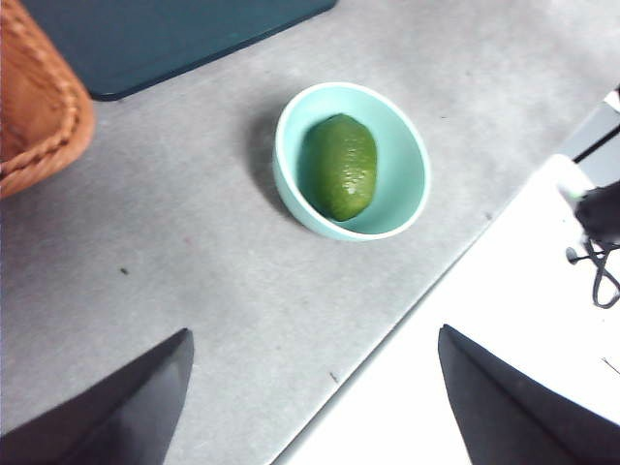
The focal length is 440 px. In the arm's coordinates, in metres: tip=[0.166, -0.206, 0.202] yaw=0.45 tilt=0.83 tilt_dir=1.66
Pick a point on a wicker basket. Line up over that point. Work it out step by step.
Wicker basket: at (46, 110)
Where the gripper would land: (216, 385)
Offset right in the image ≈ -0.113 m
Offset up in the image ≈ 0.138 m
Image right, in the arm's axes = (cos(yaw), sin(yaw)) = (cos(0.45), sin(0.45)) = (0.900, 0.435)
Image up, in the arm's axes = (-sin(yaw), cos(yaw)) = (-0.435, 0.900)
Move = offset right × image right + offset up × image up = -0.113 × (0.900, 0.435) + 0.138 × (-0.435, 0.900) = (-0.162, 0.075) m
New position = tip + move = (0.166, -0.206) + (-0.162, 0.075) = (0.004, -0.131) m
Length of the move = √((-0.162)² + 0.075²) = 0.179 m
Already lined up (within 0.02 m)? 0.179 ≥ 0.02, so no
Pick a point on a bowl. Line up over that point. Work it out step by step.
Bowl: at (403, 171)
Where the gripper would land: (216, 385)
Offset right in the image ≈ 0.127 m
Offset up in the image ≈ 0.159 m
Image right, in the arm's axes = (cos(yaw), sin(yaw)) = (cos(0.45), sin(0.45)) = (0.900, 0.435)
Image up, in the arm's axes = (-sin(yaw), cos(yaw)) = (-0.435, 0.900)
Move = offset right × image right + offset up × image up = 0.127 × (0.900, 0.435) + 0.159 × (-0.435, 0.900) = (0.045, 0.198) m
New position = tip + move = (0.166, -0.206) + (0.045, 0.198) = (0.211, -0.008) m
Length of the move = √(0.045² + 0.198²) = 0.203 m
Already lined up (within 0.02 m)? 0.203 ≥ 0.02, so no
